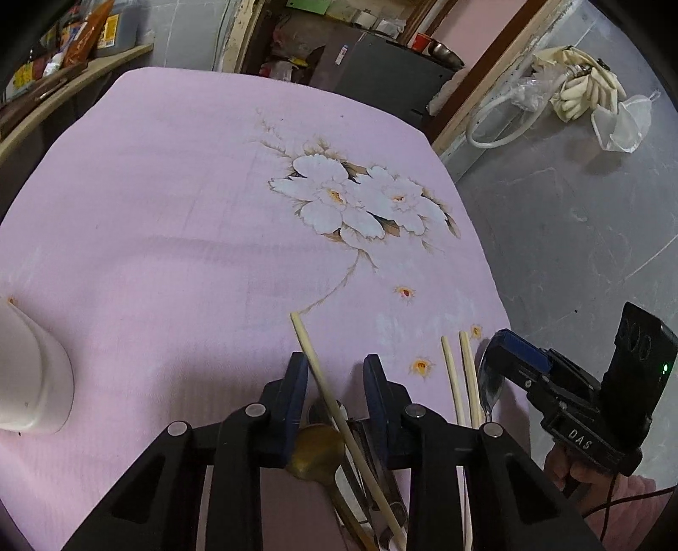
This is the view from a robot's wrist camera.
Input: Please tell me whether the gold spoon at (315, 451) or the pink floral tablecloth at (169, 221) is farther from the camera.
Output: pink floral tablecloth
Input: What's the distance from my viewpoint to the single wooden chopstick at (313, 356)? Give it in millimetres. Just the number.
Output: 127
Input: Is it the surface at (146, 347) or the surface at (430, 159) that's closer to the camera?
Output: surface at (146, 347)
